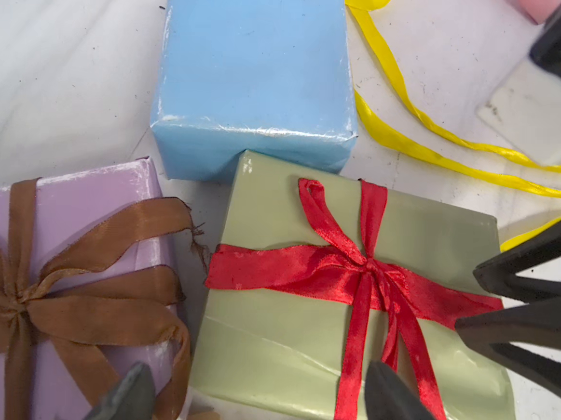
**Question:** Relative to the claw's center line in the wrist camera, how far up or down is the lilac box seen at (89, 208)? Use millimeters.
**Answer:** up: 3 mm

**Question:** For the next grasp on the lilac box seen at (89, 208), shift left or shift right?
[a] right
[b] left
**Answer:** b

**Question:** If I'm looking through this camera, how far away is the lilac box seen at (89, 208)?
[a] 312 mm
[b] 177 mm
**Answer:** b

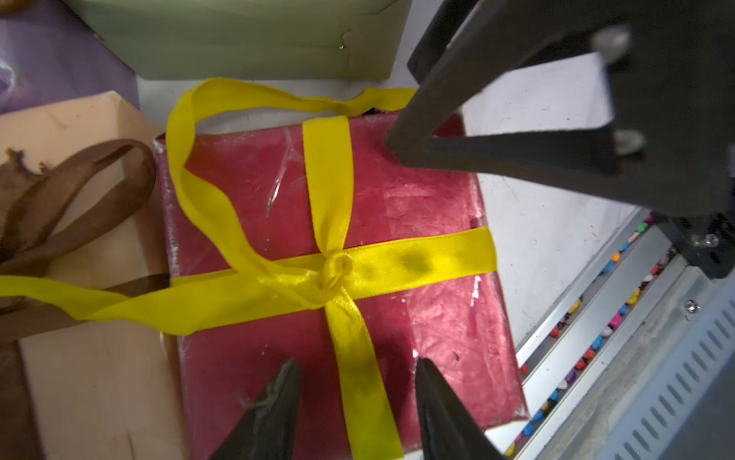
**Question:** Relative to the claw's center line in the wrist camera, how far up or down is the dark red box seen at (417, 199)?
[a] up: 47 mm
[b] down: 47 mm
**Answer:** a

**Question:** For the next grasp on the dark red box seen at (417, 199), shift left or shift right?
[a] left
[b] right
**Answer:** b

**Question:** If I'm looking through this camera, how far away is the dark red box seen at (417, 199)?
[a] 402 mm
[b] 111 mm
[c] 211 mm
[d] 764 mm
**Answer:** b

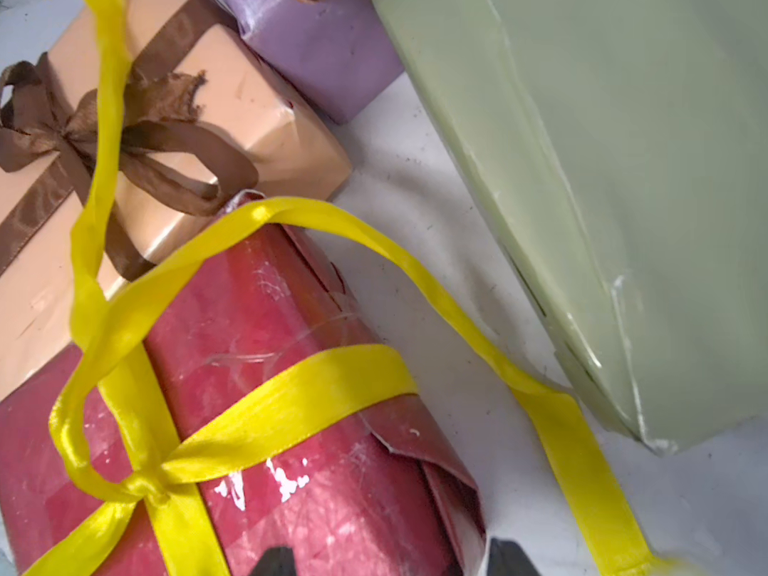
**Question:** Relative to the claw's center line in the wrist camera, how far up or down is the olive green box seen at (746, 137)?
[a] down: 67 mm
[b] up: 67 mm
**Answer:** b

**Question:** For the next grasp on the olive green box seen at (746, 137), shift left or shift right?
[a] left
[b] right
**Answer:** b

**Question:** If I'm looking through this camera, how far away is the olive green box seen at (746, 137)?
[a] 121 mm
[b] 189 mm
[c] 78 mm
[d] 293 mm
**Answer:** a

